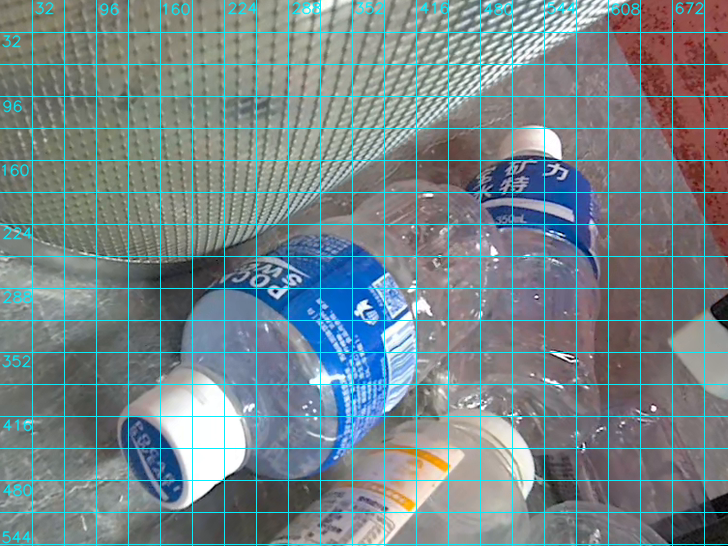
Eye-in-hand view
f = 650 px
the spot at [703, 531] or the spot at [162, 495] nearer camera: spot at [162, 495]
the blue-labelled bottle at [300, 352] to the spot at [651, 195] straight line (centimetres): 47
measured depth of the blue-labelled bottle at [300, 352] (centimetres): 18
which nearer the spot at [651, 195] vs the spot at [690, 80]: spot at [651, 195]
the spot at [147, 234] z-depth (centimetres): 19
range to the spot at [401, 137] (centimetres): 18
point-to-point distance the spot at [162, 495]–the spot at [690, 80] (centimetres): 68
